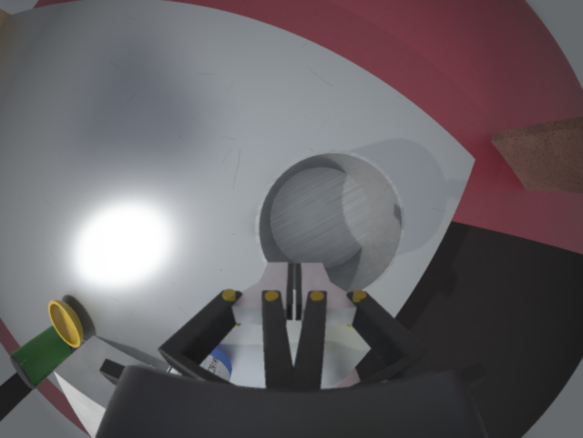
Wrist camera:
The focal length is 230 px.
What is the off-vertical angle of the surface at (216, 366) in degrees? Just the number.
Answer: 0
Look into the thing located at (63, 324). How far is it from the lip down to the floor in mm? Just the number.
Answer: 21
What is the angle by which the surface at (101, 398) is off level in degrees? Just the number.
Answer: 90
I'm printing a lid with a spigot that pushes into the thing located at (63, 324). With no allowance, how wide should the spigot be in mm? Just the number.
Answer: 70
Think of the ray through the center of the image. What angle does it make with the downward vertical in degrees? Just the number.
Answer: 8
